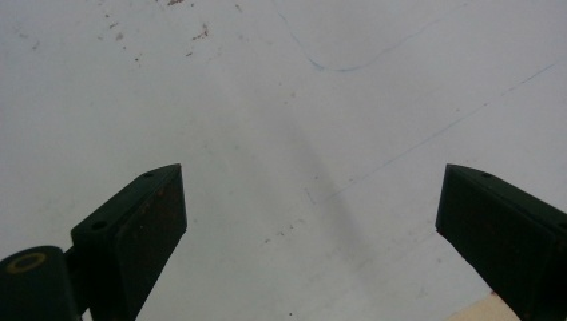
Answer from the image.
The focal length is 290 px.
The z-distance from the camera to pixel column 379, row 99 is 21.8 cm.
Comparing how far pixel column 490, row 218 and pixel column 104, row 102 are from the camera, the farther is pixel column 104, row 102.
Pixel column 490, row 218 lies at a distance from pixel column 526, row 268 of about 1.3 cm.
Pixel column 264, row 126 appears at a camera distance of 22.1 cm.
The direct distance between pixel column 277, row 270 and pixel column 379, row 99 works out to 15.1 cm.
In this image, the depth of pixel column 289, row 252 is roughly 22.2 cm.
Measured in 3D, the distance from pixel column 104, row 102 to pixel column 264, row 126 is 12.6 cm.
